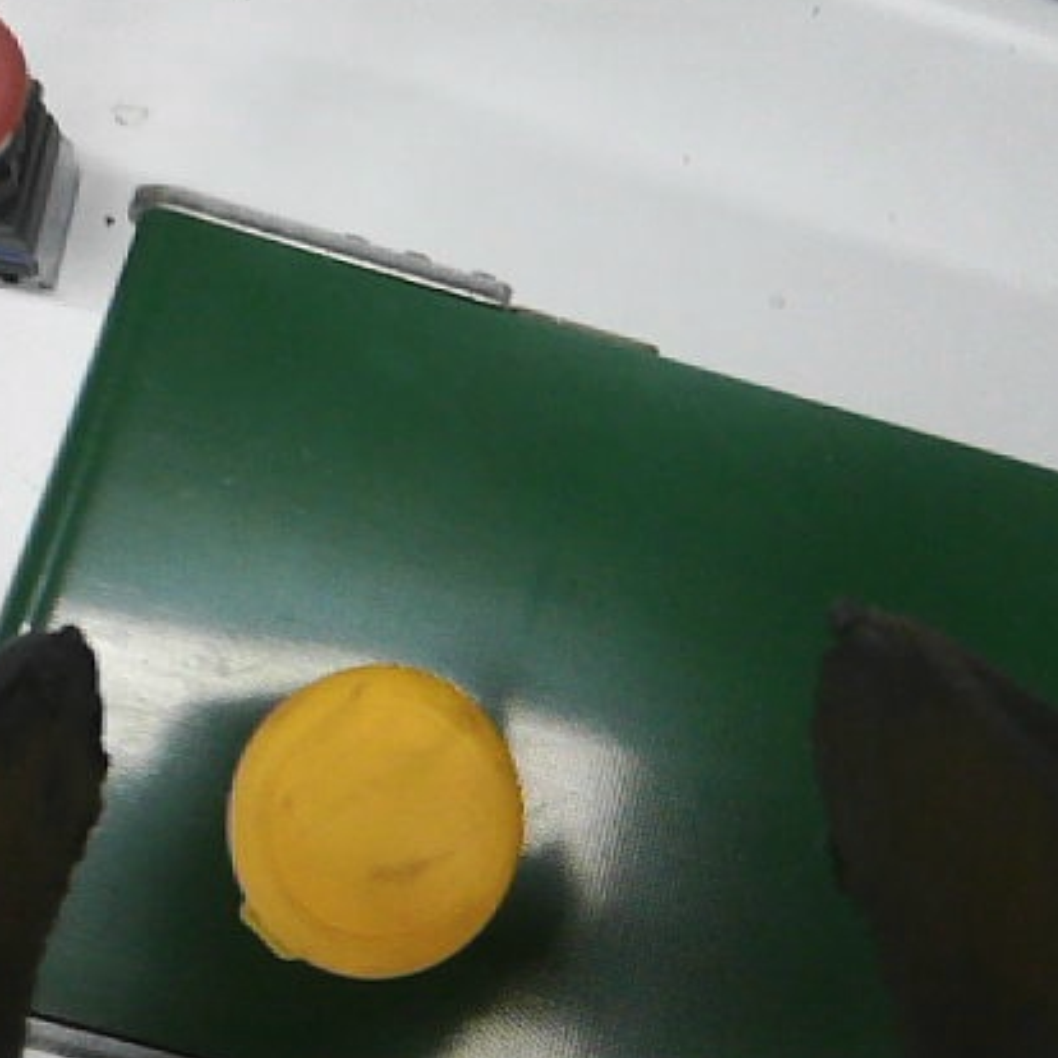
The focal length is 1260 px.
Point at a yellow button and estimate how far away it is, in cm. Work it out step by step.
Location: (379, 798)
Opposite edges: (375, 665), (375, 977)
Apparent size = 977 - 665 = 312 px
Physical size ≈ 3.9 cm
Depth = focal length · physical size / apparent size = 1260 · 3.9 / 312 = 15.8 cm
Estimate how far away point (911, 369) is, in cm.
34.7
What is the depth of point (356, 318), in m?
0.259
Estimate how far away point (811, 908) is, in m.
0.241
